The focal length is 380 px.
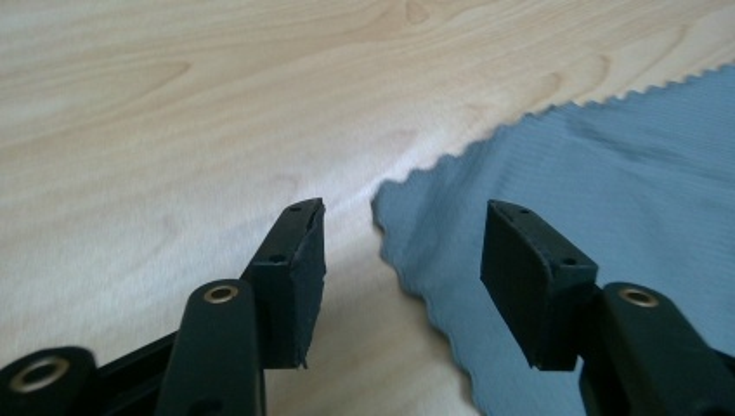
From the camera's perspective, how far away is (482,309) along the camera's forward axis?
12.8 centimetres

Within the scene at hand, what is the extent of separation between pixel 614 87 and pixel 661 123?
0.088ft

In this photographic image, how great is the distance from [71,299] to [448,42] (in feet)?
0.573

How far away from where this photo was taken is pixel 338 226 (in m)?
0.131

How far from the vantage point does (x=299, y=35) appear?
162 millimetres

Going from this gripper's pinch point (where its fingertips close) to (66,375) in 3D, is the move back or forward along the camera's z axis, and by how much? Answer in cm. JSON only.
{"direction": "back", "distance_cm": 6.3}

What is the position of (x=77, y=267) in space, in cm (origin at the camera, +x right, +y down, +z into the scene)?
(-8.8, 1.8, 11.3)

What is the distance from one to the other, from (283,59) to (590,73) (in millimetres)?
145

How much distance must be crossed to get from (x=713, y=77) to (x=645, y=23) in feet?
0.144

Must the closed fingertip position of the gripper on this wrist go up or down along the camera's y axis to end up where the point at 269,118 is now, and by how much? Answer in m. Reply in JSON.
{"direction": "up", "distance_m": 0.042}

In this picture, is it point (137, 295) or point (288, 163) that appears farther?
point (288, 163)

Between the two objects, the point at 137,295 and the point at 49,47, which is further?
the point at 49,47

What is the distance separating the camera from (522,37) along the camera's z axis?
18.4 cm

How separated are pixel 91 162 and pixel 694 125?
256mm

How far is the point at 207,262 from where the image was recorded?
12.0 centimetres

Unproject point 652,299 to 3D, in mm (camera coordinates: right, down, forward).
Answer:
(48, 15, 63)

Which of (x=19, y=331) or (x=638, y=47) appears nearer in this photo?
(x=19, y=331)

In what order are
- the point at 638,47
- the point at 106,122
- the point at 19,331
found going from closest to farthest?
the point at 19,331
the point at 106,122
the point at 638,47

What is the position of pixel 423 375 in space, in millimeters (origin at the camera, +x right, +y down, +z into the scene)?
(17, 52, 117)

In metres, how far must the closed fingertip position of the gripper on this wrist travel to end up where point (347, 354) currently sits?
0.041

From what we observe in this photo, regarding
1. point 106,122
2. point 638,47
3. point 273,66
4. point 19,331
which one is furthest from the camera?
point 638,47

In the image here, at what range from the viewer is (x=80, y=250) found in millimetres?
115

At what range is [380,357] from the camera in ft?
0.382

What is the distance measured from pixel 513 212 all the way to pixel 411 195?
5.4 centimetres

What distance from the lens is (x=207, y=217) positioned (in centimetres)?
12.5

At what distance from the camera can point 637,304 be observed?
62 mm

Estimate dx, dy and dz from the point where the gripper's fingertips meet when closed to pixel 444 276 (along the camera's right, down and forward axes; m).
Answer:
(0.017, 0.016, 0.017)
